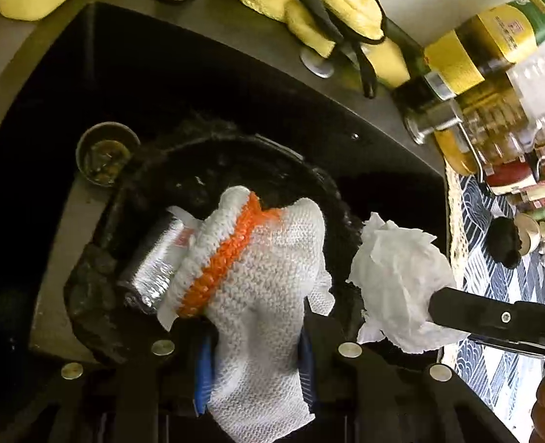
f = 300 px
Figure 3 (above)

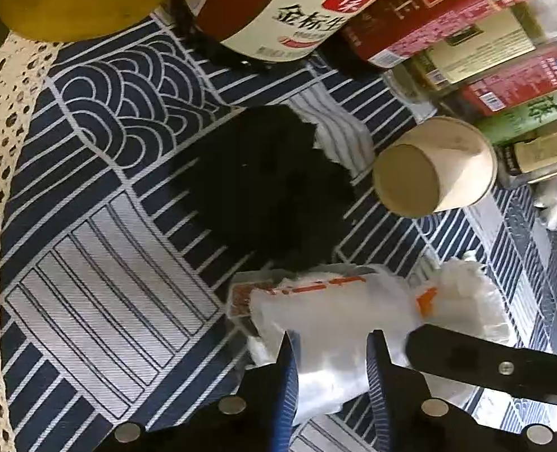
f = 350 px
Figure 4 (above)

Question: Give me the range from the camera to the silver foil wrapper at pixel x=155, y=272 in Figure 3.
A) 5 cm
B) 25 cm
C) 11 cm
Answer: B

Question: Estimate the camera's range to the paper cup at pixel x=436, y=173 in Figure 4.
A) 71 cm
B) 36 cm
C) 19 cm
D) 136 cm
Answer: C

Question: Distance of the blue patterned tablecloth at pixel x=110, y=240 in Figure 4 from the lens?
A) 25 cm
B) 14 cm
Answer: B

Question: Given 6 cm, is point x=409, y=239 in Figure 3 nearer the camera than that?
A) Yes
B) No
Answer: B

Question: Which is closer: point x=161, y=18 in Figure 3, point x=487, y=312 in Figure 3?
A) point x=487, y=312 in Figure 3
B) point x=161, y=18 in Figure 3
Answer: A

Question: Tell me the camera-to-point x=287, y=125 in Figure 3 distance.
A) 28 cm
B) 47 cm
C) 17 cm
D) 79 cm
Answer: A

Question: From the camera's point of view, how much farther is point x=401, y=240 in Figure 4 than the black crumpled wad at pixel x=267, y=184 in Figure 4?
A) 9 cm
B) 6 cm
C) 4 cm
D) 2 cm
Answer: A

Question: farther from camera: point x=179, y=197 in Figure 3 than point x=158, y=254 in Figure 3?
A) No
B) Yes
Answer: B

